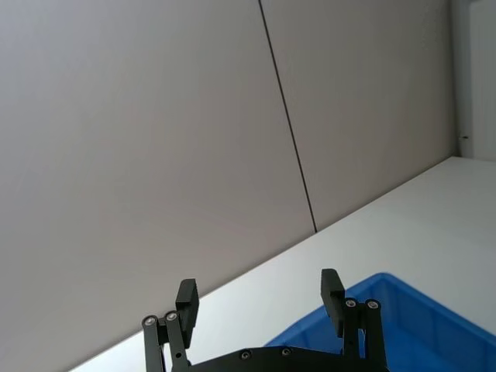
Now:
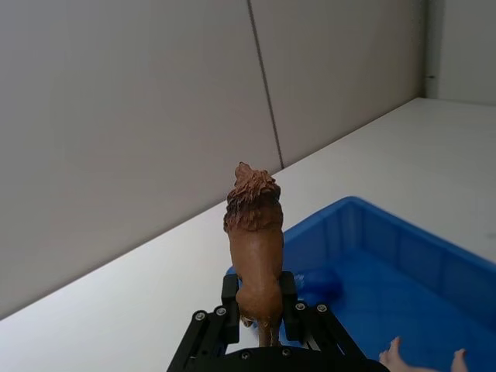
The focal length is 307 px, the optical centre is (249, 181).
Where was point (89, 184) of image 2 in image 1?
[136, 252]
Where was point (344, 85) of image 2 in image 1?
[374, 150]
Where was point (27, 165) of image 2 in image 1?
[86, 237]
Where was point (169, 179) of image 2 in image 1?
[207, 246]
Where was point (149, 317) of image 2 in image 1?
out of view
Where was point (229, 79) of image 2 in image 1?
[263, 153]
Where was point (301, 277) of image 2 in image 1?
hidden
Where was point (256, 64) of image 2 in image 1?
[288, 138]
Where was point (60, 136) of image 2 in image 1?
[115, 210]
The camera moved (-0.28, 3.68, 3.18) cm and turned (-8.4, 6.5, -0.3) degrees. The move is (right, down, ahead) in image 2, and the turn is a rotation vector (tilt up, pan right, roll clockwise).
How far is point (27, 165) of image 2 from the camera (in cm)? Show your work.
Match in image 1: (86, 237)
Lens distortion: small
Corrected for the turn = (86, 237) rotated by (8.4, -6.5, 0.3) degrees = (41, 193)
Shift in y = 193 − 165 = 28 px
Pixels from centre = 193 − 181 = 12 px
Depth = (focal length × move down − pixels from centre × move ahead) / shift = (307 × 3.68 − 12 × 3.18) / 28 = (1129.76 − 38.16) / 28 = 1091.6 / 28 = 39.0 cm
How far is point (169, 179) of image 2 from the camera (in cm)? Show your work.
Match in image 1: (207, 246)
Lens distortion: small
Corrected for the turn = (207, 246) rotated by (8.4, -6.5, 0.3) degrees = (172, 201)
Shift in y = 201 − 179 = 22 px
Pixels from centre = 201 − 181 = 20 px
Depth = (focal length × move down − pixels from centre × move ahead) / shift = (307 × 3.68 − 20 × 3.18) / 22 = (1129.76 − 63.6) / 22 = 1066.16 / 22 = 48.5 cm
